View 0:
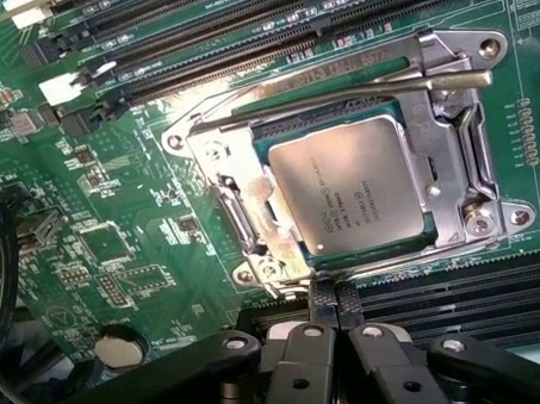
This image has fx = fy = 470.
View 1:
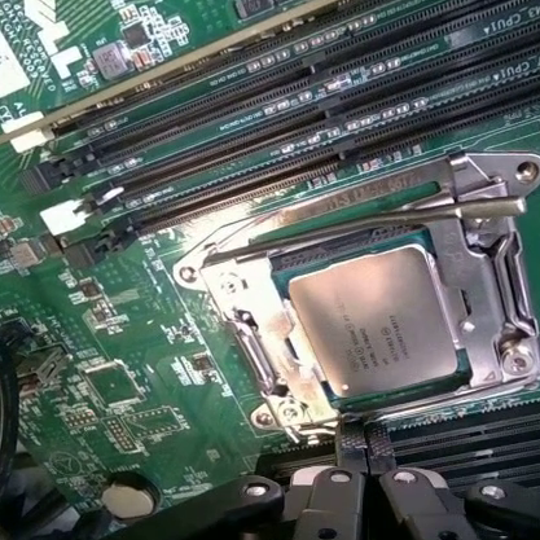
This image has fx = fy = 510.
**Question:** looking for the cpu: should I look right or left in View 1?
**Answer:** right

